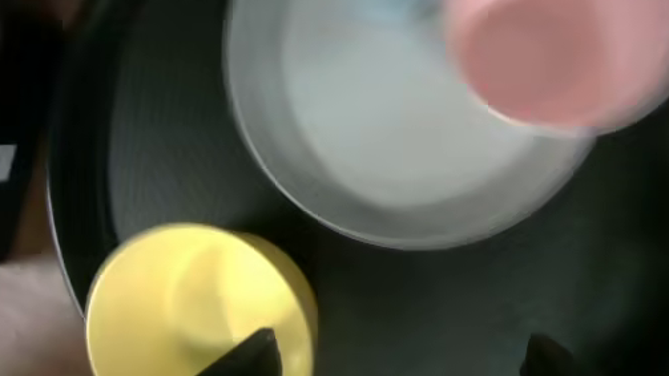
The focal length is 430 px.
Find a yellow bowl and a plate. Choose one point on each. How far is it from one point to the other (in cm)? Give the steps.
Yellow bowl: pixel (190, 316), depth: about 25.5 cm
Plate: pixel (362, 129), depth: about 23.6 cm
Gap in the image plane: about 15.0 cm
Depth gap = 25.5 - 23.6 = 1.9 cm
Total distance = sqrt(gap in the image plane^2 + depth gap^2) = sqrt(15.0^2 + 1.9^2) = 15.1 cm
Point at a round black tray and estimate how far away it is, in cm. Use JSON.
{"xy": [510, 302], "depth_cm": 23.6}
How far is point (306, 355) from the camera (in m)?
0.22
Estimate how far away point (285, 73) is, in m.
0.24
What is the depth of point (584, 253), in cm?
22.7
